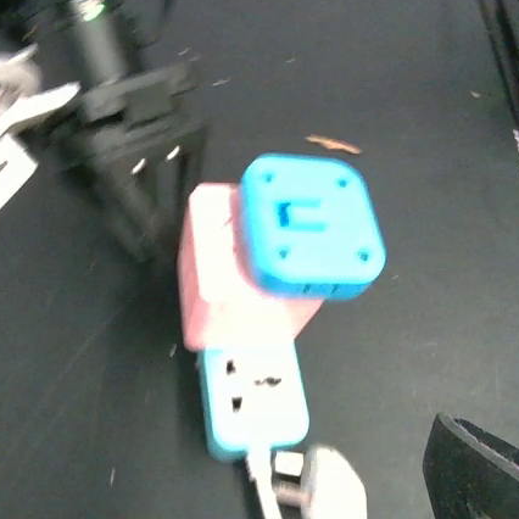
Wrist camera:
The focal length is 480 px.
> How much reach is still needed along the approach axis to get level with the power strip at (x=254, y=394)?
approximately 4.9in
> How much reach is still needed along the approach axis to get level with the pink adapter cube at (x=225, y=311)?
approximately 4.6in
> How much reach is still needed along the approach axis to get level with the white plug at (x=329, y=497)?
approximately 3.6in
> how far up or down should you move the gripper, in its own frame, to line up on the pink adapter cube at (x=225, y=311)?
1.4in down
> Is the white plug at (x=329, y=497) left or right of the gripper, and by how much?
2.3in right
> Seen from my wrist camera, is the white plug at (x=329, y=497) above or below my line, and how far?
4.9in down
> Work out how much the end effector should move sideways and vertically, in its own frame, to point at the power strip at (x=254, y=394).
0.9in right; 3.4in down
